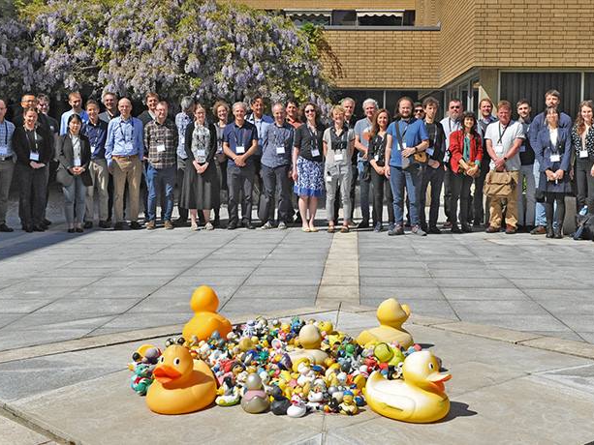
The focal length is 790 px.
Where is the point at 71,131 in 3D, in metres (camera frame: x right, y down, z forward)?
(-3.59, -1.46, 12.49)

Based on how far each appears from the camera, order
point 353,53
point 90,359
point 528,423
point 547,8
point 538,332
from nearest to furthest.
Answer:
point 528,423 < point 90,359 < point 538,332 < point 547,8 < point 353,53

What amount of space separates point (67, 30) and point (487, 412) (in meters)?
17.7

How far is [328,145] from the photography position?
491 inches

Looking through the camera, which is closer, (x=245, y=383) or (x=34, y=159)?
(x=245, y=383)

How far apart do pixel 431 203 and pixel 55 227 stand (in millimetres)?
6329

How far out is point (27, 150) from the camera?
1233 cm

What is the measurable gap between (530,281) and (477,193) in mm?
5532

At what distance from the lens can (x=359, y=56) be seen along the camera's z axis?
22390 mm

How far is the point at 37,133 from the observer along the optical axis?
12.4 meters

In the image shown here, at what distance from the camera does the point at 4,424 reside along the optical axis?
12.4 feet

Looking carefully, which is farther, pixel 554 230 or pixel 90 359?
pixel 554 230

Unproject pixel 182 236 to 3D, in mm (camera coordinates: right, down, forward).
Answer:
(-1767, 217, 12135)

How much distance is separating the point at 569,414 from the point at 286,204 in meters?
9.55

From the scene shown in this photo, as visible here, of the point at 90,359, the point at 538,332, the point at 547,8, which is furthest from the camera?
the point at 547,8

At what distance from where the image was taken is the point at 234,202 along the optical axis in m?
13.1

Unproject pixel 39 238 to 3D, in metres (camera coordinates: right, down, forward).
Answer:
(-3.90, 0.24, 11.87)

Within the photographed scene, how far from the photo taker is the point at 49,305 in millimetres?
6811

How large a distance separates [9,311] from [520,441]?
4.58 metres

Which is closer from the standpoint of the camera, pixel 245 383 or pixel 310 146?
pixel 245 383

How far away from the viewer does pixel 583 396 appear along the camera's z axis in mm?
4149

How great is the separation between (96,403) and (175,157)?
936 cm

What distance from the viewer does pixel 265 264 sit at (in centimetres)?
912
